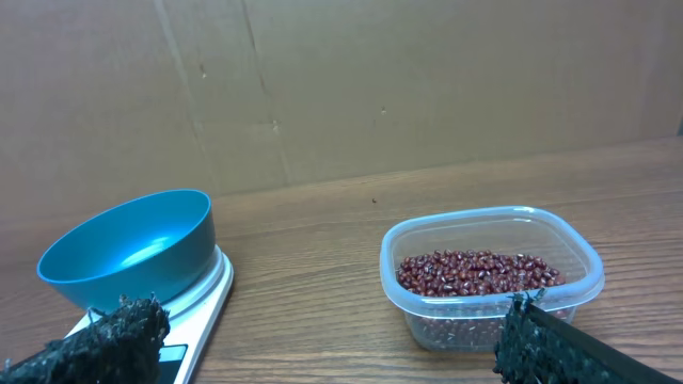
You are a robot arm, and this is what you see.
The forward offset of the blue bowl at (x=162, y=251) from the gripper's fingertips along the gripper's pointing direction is 0.184 m.
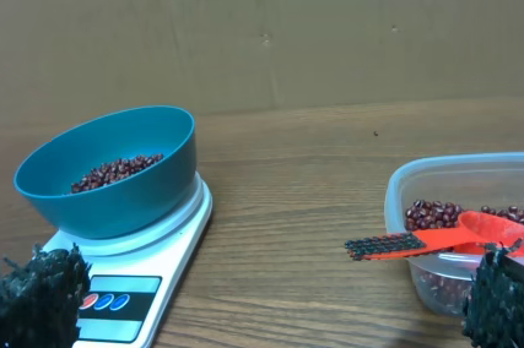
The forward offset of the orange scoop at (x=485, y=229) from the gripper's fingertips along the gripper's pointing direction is 0.149 m.
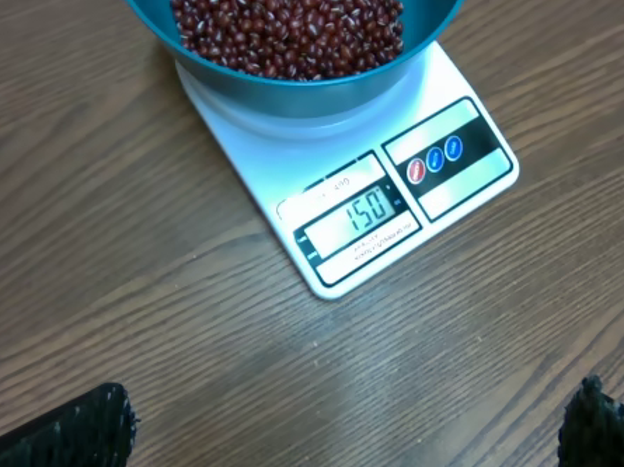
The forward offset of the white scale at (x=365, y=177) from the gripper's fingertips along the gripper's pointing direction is 0.188 m.
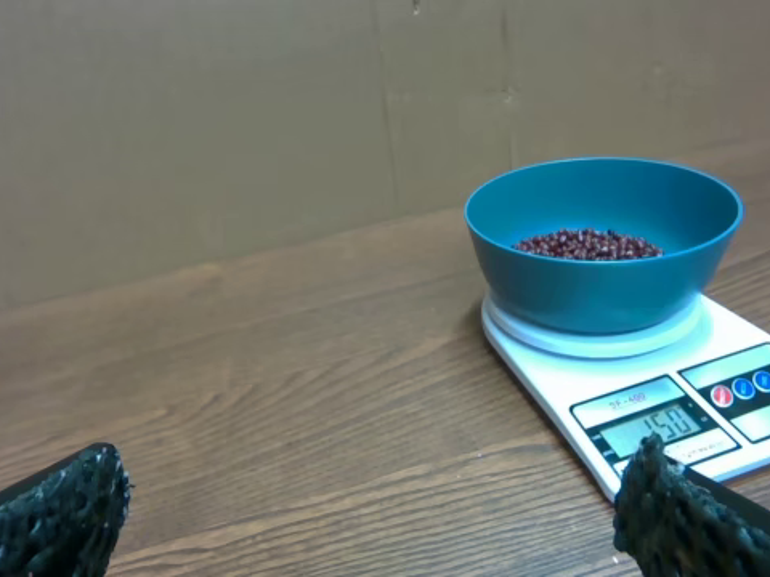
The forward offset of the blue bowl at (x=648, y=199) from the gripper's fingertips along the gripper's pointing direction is 0.308 m.
